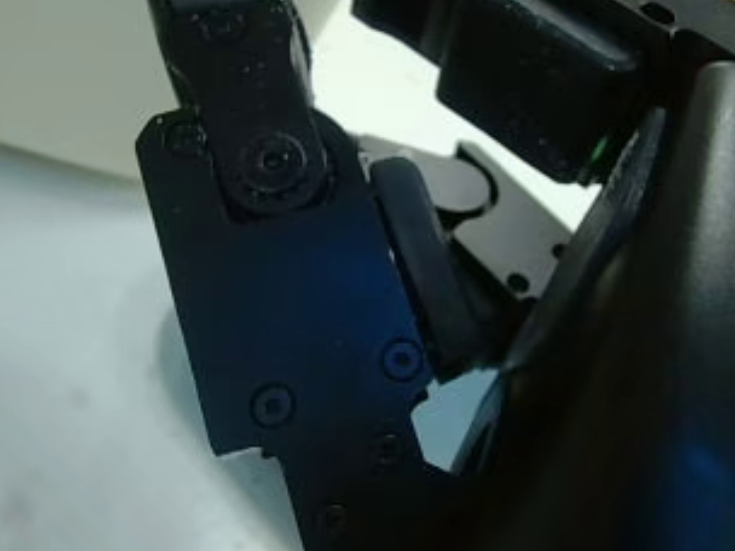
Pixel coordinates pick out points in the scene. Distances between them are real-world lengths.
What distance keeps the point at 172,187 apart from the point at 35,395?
11.6cm

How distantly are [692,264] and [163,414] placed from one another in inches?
6.16

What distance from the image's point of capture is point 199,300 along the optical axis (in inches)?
3.09

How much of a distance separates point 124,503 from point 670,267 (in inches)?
5.81

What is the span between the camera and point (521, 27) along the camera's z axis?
3.35 inches

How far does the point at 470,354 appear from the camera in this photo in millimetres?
80

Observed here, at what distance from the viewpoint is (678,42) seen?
0.08 m

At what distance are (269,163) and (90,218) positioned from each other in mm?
149

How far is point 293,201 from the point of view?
7.8 centimetres

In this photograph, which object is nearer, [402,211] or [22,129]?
[402,211]

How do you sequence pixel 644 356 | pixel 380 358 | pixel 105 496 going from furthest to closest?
pixel 105 496, pixel 380 358, pixel 644 356

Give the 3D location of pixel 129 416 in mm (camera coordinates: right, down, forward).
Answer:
(-56, 33, 185)

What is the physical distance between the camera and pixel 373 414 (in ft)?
0.25

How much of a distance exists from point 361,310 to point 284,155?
0.060ft

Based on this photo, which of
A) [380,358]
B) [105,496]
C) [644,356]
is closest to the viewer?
[644,356]

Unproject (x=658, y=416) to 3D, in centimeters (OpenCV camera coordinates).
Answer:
(2.2, 1.1, 5.2)

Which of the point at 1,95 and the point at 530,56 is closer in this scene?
the point at 530,56

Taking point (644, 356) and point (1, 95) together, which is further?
point (1, 95)

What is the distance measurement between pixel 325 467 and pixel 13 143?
164 mm

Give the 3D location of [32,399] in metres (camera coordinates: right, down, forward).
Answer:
(-0.073, 0.027, 0.175)

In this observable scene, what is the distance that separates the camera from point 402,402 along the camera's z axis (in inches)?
3.01

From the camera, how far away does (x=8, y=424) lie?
0.17 m

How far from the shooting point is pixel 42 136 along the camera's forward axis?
7.99 inches
